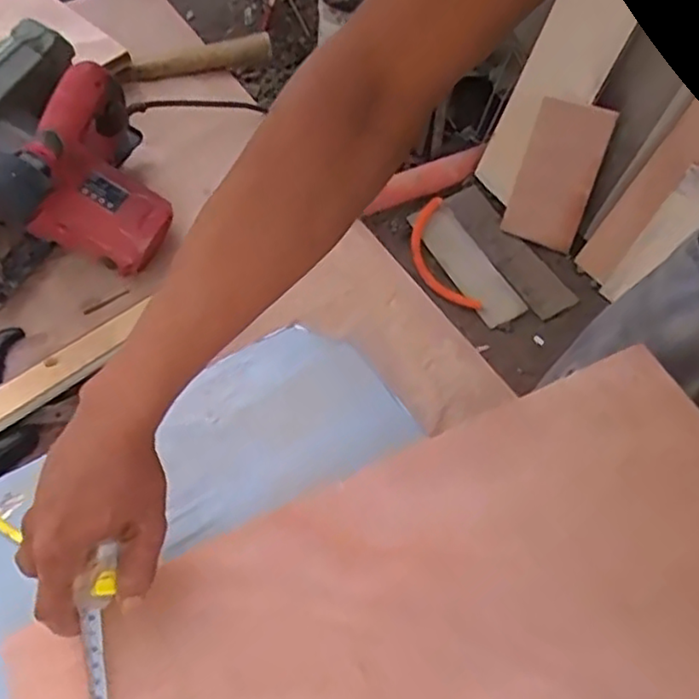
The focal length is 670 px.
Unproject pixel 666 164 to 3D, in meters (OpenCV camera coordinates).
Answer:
(0.607, -0.354, 1.278)

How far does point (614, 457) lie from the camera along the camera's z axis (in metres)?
0.54

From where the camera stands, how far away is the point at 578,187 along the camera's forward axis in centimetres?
140.5

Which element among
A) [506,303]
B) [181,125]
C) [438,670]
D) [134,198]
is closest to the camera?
[438,670]

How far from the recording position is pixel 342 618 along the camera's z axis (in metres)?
0.46

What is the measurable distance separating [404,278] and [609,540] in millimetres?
316

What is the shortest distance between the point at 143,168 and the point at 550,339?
35.87 inches

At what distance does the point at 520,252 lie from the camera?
1.48m

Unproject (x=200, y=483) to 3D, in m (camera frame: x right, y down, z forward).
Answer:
(-0.122, 0.110, 0.548)

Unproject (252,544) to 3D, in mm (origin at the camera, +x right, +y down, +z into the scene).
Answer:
(-72, 145, 498)

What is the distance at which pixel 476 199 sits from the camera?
1.53 m

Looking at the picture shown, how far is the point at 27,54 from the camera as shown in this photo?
62.4cm

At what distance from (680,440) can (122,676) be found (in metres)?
0.46

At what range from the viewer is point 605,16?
1235 millimetres

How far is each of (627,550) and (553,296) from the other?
99.4 cm

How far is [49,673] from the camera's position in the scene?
1.476ft

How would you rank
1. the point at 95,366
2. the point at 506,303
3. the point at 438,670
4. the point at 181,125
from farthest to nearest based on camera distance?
the point at 506,303 → the point at 181,125 → the point at 95,366 → the point at 438,670

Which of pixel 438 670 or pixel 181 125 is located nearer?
pixel 438 670

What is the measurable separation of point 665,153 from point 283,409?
104.8cm

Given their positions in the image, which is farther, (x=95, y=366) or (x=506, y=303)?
(x=506, y=303)

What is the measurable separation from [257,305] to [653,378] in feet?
1.19

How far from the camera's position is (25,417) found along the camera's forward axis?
0.59 m

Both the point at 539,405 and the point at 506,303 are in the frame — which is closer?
the point at 539,405
